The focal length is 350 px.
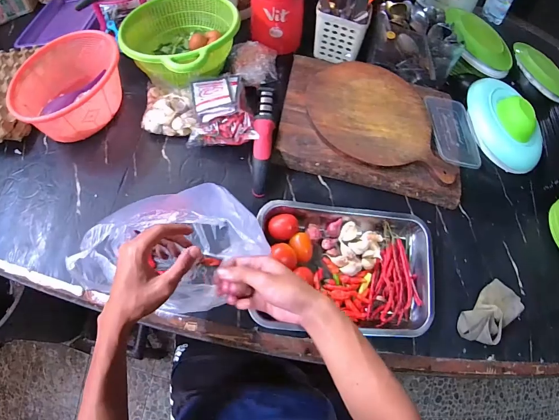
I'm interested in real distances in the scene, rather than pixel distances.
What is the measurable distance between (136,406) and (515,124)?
152.8 centimetres

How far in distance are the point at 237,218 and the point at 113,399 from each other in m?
0.291

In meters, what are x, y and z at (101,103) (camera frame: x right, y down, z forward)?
(-0.339, -0.214, 0.588)

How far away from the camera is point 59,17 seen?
84.4 centimetres

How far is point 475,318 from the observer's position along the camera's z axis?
52.7 cm

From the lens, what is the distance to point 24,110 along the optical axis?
23.10 inches

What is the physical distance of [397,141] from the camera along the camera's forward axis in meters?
0.618

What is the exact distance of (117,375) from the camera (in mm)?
349

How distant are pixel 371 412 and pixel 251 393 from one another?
212 millimetres

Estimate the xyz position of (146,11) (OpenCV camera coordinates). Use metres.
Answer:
(-0.285, -0.464, 0.661)

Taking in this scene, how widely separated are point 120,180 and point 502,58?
99.7 cm

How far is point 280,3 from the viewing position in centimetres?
64.2

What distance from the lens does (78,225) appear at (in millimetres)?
550

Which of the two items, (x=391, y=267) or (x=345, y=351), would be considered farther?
(x=391, y=267)

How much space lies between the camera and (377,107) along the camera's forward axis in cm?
65.2

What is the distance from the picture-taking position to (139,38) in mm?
684

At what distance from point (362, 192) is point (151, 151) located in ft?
1.334

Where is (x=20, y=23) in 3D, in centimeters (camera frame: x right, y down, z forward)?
(-96.1, -75.8, 91.6)

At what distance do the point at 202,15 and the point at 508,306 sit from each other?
91.2cm
